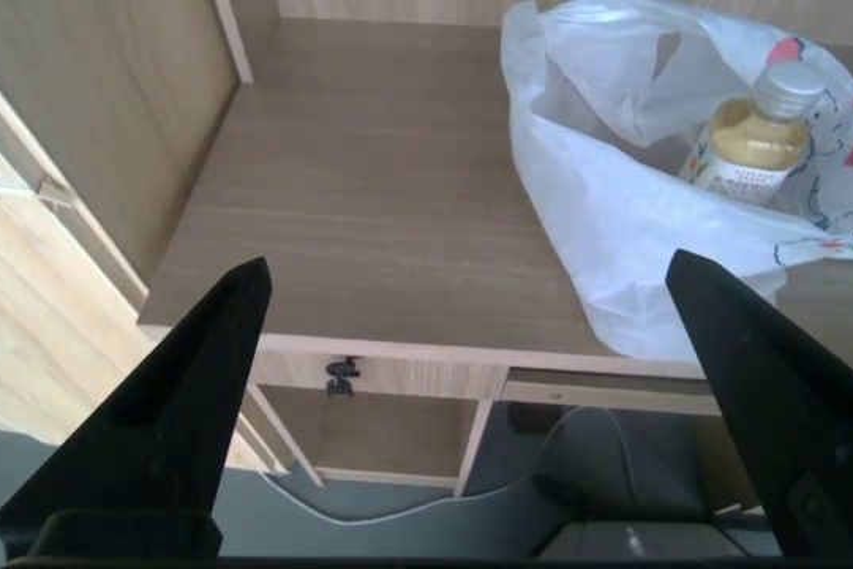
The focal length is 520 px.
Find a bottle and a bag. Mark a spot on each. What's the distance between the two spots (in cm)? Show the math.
Bottle: pixel (751, 149), depth ≈ 36.3 cm
Bag: pixel (624, 68), depth ≈ 48.1 cm
Difference across the image ≈ 11.6 cm
Depth difference = 48.1 - 36.3 = 11.8 cm
Straight-line distance = sqrt(difference across the image^2 + depth difference^2) = sqrt(11.6^2 + 11.8^2) = 16.5 cm
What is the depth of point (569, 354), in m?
0.424
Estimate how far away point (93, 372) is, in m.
0.641
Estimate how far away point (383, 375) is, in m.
0.517
